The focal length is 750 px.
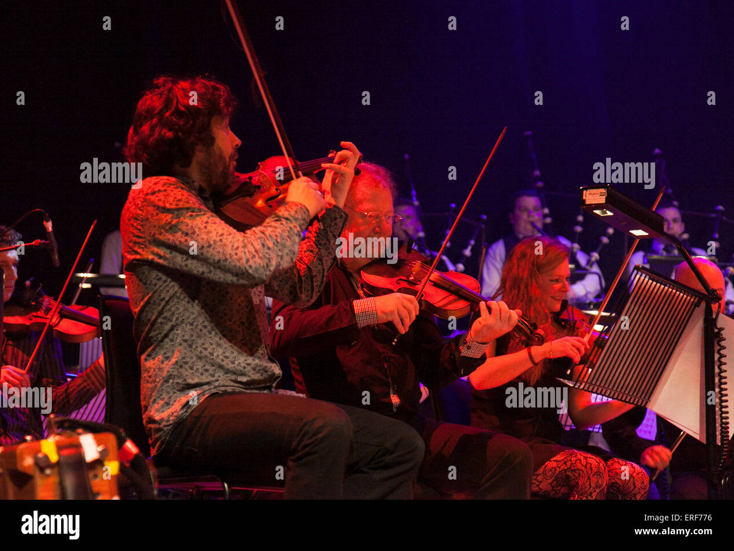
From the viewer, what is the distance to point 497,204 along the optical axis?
18.5ft

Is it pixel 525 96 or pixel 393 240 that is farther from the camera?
pixel 525 96

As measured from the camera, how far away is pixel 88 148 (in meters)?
4.60

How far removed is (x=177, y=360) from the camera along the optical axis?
169 cm

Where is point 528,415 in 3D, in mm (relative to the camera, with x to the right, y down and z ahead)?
(568, 492, 2629)

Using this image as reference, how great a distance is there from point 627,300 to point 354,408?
93cm

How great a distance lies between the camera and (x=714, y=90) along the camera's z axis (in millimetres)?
5470

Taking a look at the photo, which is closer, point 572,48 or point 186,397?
point 186,397

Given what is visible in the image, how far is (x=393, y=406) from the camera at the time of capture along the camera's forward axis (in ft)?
7.39

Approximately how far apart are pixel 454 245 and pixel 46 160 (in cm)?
286

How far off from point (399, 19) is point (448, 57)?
437 millimetres

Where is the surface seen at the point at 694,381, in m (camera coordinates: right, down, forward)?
(1.03, 0.33, 2.36)

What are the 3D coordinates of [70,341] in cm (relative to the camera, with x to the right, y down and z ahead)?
(-133, 30, 336)

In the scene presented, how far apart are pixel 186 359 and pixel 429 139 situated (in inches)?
153

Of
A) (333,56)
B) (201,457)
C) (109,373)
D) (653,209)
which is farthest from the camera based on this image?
(333,56)

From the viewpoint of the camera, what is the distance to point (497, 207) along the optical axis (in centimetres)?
565

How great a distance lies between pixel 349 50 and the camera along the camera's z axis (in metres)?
5.07

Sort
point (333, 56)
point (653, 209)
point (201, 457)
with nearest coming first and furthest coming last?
point (201, 457) → point (653, 209) → point (333, 56)

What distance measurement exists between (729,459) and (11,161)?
4067 mm

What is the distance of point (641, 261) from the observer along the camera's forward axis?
4.88 m

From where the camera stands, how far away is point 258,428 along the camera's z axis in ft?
5.26

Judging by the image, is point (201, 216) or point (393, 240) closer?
point (201, 216)
